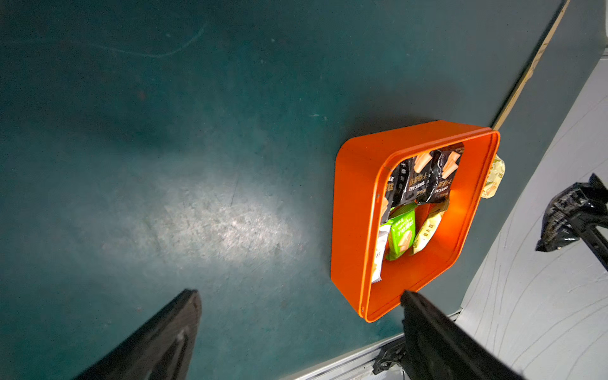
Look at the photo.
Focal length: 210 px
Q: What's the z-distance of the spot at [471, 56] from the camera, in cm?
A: 24.9 centimeters
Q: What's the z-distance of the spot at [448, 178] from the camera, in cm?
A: 25.3 centimeters
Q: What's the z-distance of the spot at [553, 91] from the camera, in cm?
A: 40.2 centimeters
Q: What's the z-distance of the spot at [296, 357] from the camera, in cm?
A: 29.4 centimeters
